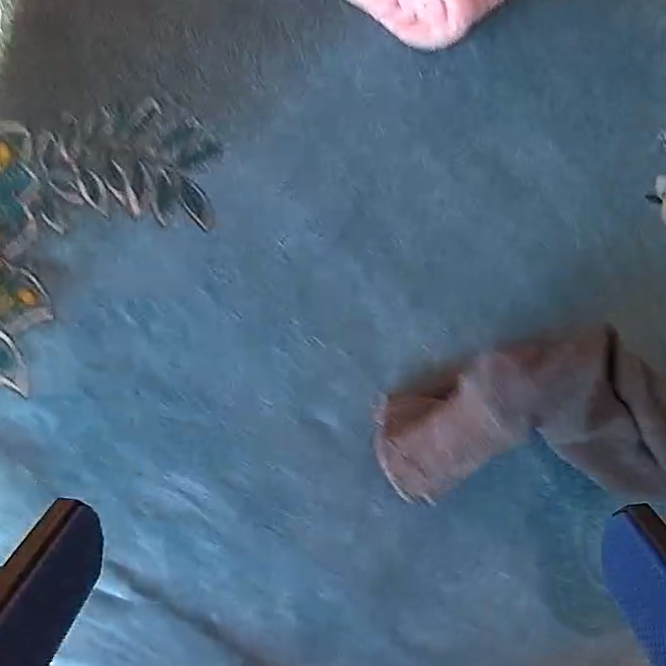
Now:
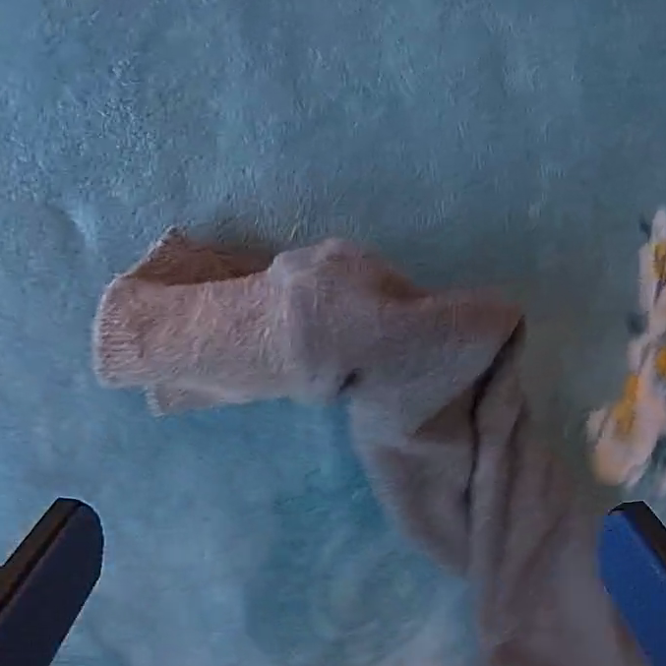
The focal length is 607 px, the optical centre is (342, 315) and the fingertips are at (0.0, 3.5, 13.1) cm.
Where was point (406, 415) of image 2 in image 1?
[576, 419]
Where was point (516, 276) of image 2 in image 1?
[592, 294]
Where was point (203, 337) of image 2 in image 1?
[449, 445]
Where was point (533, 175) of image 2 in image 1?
[563, 224]
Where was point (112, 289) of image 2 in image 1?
[381, 448]
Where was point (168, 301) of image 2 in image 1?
[416, 437]
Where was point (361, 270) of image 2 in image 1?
[512, 365]
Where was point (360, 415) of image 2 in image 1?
[550, 434]
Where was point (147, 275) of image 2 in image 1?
[392, 430]
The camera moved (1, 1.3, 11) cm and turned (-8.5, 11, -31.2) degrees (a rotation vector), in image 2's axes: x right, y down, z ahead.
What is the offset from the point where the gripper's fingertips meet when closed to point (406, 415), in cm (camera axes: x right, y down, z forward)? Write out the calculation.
In image 1: (576, 419)
Lens distortion: too large to triangulate
Depth by eye ≈ 22.5 cm
Right of the camera = (x - centre x) * depth / focal length = (406 - 342) * 22.5 / 607 = 2.4 cm
Down from the camera = (y - centre y) * depth / focal length = (415 - 315) * 22.5 / 607 = 3.7 cm
From the fingertips = (right, down, depth) - fingertips = (2.4, 3.7, 22.5) - (0.0, 3.5, 13.1) = (2.4, 0.2, 9.4) cm
Would the fingertips close on that exact spot? no
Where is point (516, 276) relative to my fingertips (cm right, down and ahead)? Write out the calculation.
In image 1: (592, 294)
Lens distortion: too large to triangulate
Depth by eye ≈ 25.4 cm
Right of the camera ≈ 7.5 cm
Down from the camera ≈ -1.7 cm
From the fingertips = (right, down, depth) - fingertips = (7.5, -1.7, 25.4) - (0.0, 3.5, 13.1) = (7.5, -5.2, 12.3) cm
Would the fingertips close on that exact spot? no
